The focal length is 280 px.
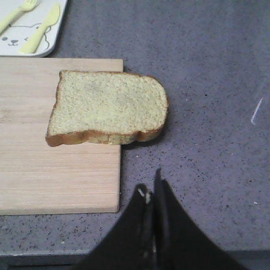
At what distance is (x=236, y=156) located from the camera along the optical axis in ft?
1.12

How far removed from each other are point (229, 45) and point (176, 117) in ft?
0.67

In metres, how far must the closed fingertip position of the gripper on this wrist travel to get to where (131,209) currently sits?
0.03

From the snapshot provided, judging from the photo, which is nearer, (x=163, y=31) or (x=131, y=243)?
(x=131, y=243)

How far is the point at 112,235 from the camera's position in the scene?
7.9 cm

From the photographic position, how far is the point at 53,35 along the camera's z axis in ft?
1.58

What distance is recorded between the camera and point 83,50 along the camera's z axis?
1.531 ft

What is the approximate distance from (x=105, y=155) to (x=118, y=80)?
0.11 m

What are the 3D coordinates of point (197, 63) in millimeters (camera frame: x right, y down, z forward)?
(103, -118, 452)

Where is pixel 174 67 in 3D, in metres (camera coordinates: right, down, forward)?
(0.063, -0.109, 0.444)

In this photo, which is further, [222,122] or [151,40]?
[151,40]

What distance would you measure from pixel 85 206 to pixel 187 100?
211mm

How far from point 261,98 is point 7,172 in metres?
0.35

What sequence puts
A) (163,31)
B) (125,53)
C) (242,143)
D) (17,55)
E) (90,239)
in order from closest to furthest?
(90,239) → (242,143) → (17,55) → (125,53) → (163,31)

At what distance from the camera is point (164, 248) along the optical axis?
7.5 centimetres

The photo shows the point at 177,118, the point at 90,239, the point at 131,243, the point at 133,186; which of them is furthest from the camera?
the point at 177,118

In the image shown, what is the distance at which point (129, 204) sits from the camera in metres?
0.10

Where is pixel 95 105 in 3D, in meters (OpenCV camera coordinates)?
(-0.048, -0.037, 0.344)

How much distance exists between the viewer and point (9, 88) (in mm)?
385

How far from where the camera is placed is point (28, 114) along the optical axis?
357 mm

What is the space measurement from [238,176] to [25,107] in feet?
0.91

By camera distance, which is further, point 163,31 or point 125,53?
point 163,31

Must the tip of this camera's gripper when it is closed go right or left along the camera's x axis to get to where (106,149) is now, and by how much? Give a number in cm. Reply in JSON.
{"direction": "left", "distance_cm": 4.1}

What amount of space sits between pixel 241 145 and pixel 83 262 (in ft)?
1.05

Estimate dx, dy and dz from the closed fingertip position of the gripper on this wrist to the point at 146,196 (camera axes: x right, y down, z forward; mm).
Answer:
(-4, -6, -13)

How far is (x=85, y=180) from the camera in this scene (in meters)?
0.30

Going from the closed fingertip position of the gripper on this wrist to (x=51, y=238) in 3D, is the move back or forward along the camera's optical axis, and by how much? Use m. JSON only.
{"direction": "forward", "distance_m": 0.163}
